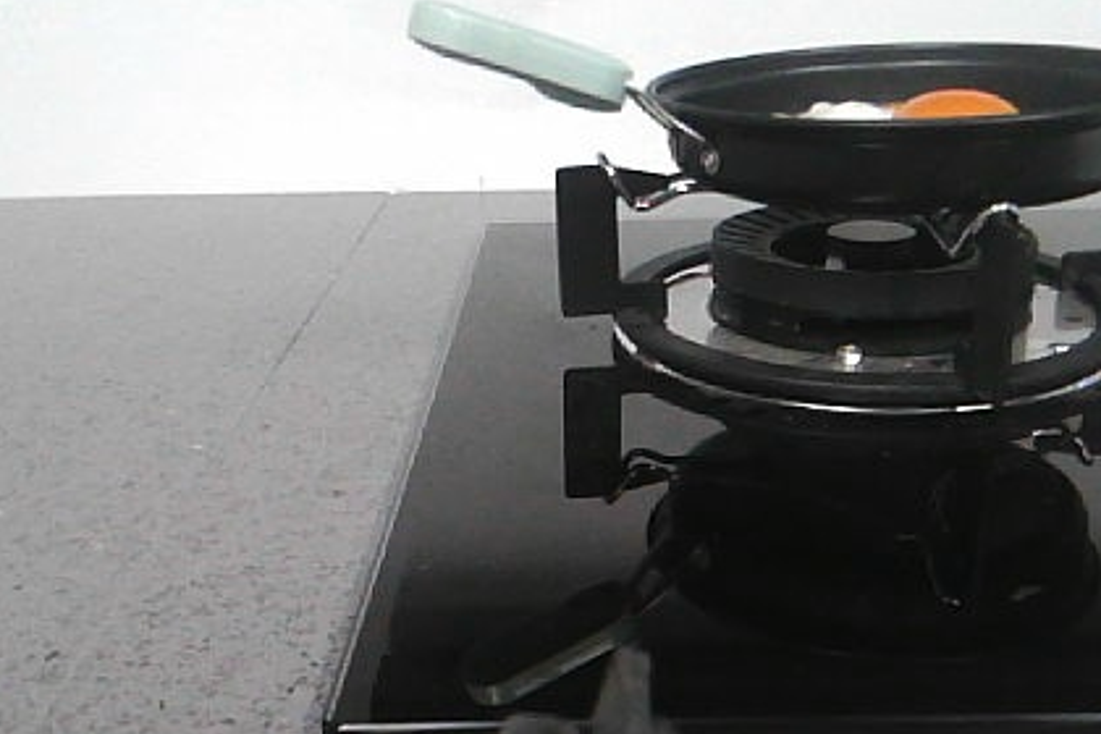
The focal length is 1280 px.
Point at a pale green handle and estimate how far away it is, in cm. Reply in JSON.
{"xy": [517, 48], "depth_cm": 34.8}
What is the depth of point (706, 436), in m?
0.372
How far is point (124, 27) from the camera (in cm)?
66.4
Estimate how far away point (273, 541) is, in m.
0.328
